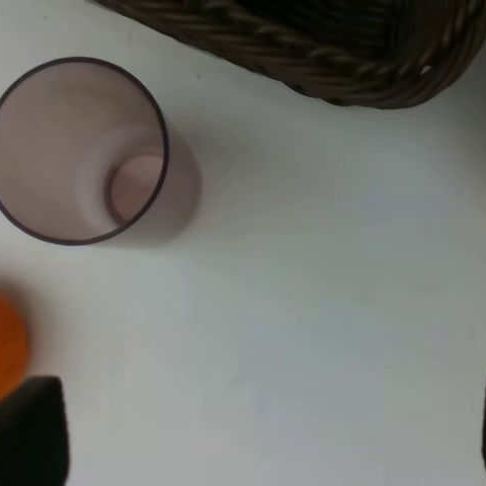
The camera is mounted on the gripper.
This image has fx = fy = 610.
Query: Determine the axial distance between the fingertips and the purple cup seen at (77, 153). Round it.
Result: approximately 18 cm
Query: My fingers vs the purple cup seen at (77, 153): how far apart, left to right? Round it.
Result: 8 cm to the left
